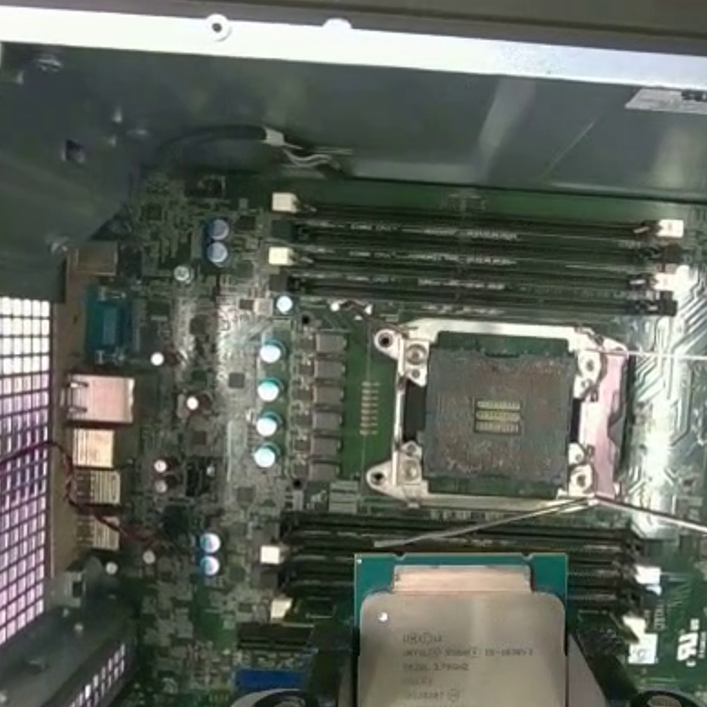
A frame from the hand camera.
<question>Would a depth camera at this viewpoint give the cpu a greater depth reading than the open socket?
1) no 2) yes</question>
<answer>1) no</answer>
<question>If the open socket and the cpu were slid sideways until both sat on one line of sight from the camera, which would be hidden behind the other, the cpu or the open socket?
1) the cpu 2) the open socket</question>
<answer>2) the open socket</answer>
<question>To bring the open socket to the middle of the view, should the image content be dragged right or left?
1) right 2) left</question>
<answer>2) left</answer>
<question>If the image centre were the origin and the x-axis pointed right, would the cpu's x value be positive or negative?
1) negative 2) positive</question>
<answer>2) positive</answer>
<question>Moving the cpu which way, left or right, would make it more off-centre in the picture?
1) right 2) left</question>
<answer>1) right</answer>
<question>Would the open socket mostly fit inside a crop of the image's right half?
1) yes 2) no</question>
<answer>1) yes</answer>
